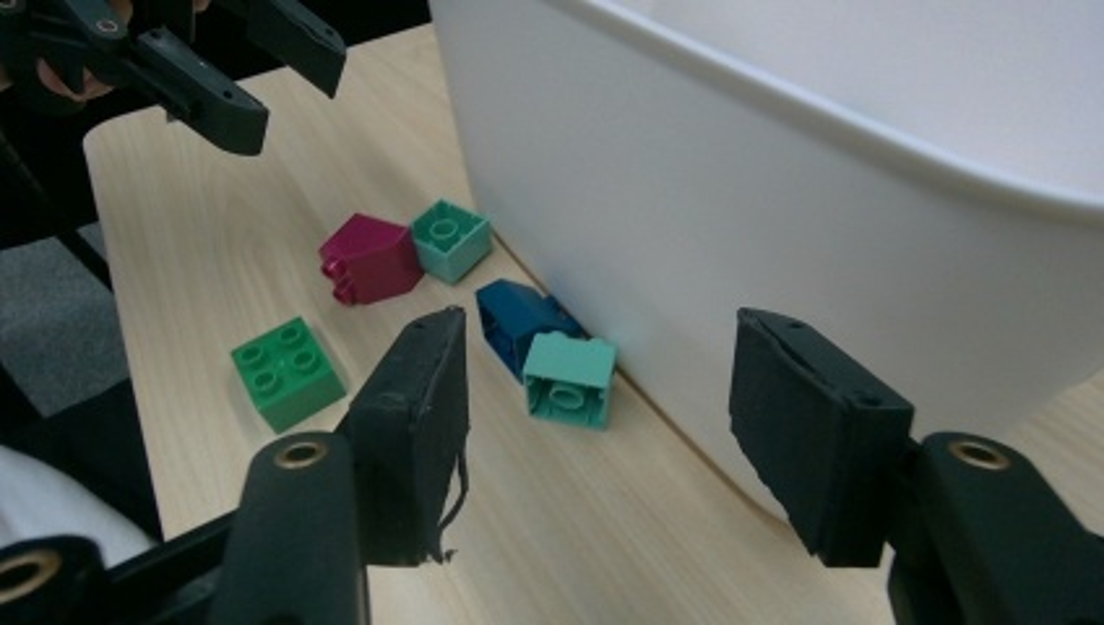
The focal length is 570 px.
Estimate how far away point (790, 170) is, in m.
0.108
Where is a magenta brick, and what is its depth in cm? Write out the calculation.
Location: (373, 269)
Edges: (324, 271), (411, 244)
Size in the image = sqrt((411 - 324)**2 + (271 - 244)**2) = 91 px
Actual size ~ 4.0 cm
Depth = focal length * actual size / size in the image = 570 * 4.0 / 91 = 25.1 cm
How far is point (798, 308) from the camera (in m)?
0.114
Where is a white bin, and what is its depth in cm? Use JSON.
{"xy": [821, 162], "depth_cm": 10.1}
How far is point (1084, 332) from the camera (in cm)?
9.2
